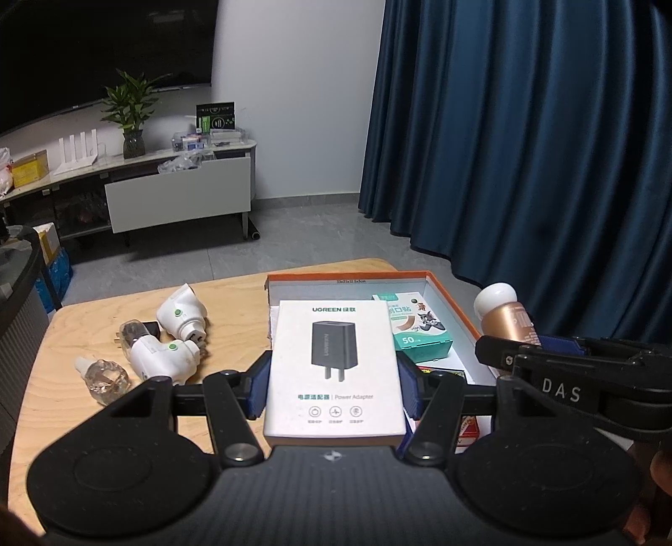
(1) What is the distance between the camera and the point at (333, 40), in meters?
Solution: 1.27 meters.
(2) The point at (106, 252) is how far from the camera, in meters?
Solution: Estimated at 1.21 meters.
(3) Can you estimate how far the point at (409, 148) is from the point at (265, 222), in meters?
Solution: I'd say 0.82 meters.
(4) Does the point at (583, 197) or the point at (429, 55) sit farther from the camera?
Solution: The point at (429, 55) is the more distant one.
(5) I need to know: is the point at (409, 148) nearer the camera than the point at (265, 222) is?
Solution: yes
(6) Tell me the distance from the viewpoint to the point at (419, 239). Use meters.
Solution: Maybe 1.43 meters.
